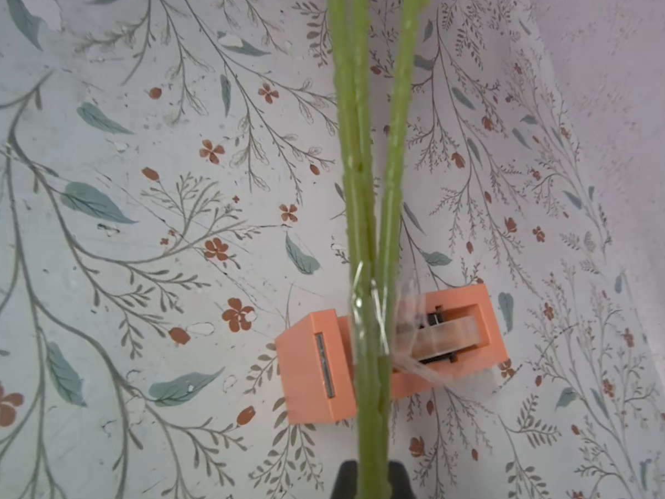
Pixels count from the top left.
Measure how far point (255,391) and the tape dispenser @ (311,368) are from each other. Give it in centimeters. 4.9 cm.
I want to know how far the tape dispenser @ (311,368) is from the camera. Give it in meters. 0.162 m.
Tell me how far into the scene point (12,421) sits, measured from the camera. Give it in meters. 0.157 m.
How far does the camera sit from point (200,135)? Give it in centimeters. 23.5 cm.
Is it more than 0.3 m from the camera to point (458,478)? No.
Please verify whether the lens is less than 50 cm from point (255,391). Yes.
